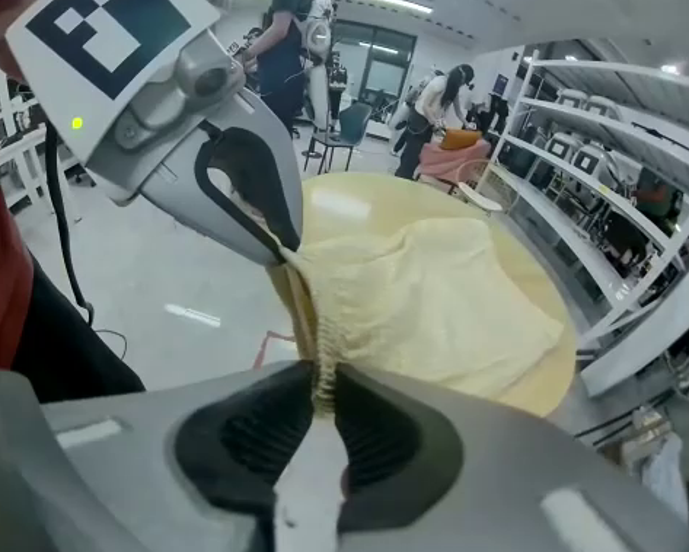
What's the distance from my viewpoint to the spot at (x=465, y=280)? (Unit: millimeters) 307 millimeters
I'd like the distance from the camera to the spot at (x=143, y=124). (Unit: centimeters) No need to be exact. 7 centimeters
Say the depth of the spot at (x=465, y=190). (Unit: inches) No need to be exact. 64 inches
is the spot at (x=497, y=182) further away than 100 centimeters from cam yes
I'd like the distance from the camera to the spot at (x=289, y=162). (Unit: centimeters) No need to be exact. 14 centimeters
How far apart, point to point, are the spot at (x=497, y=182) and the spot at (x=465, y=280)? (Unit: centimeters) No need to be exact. 309 centimeters
